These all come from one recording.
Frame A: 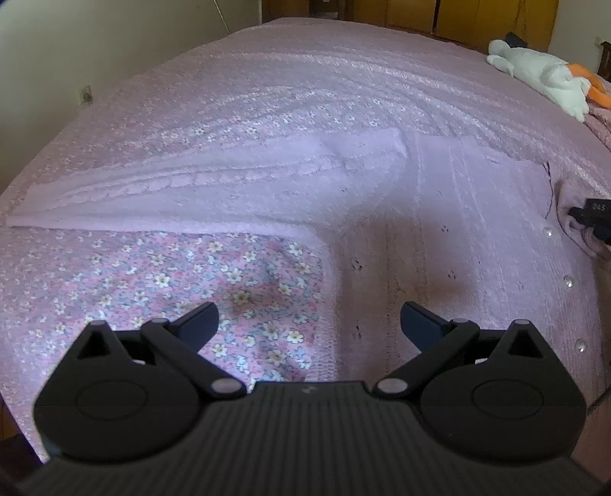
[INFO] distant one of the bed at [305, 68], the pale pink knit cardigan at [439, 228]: bed
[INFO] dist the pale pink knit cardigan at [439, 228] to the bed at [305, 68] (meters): 0.417
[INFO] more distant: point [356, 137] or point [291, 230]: point [356, 137]
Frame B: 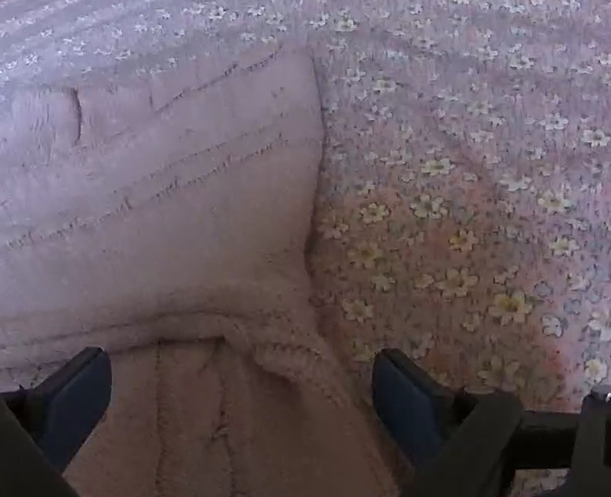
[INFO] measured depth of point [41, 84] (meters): 0.353
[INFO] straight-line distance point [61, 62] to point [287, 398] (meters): 0.327
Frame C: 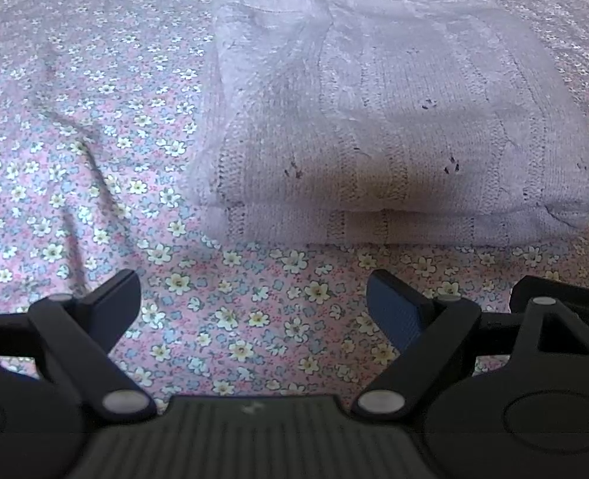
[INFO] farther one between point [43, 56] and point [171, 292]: point [43, 56]
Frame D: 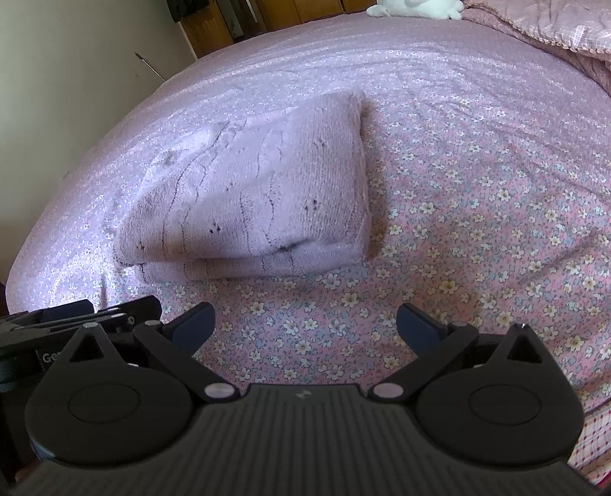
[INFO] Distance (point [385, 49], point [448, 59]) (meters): 0.152
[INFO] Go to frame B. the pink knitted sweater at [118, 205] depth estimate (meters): 0.235
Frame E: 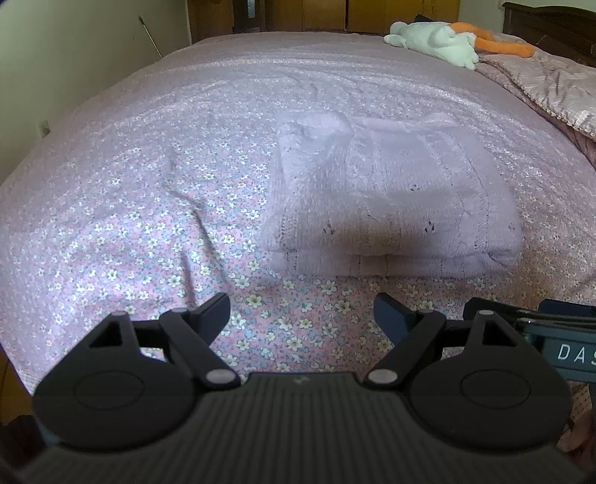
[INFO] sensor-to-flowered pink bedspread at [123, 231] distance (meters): 0.232
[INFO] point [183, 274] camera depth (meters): 0.207
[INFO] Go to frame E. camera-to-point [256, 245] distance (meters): 0.229
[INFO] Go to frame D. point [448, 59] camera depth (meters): 0.388
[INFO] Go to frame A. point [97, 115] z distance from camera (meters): 0.383
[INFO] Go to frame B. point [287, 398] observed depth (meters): 0.155
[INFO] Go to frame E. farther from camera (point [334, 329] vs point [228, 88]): point [228, 88]
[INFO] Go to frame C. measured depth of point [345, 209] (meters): 0.196
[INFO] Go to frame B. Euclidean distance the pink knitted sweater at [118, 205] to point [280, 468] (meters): 0.141
